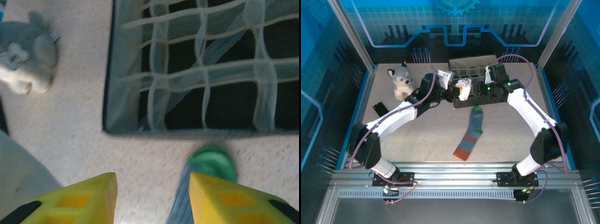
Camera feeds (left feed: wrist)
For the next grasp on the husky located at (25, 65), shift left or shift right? The husky located at (25, 65)? left.
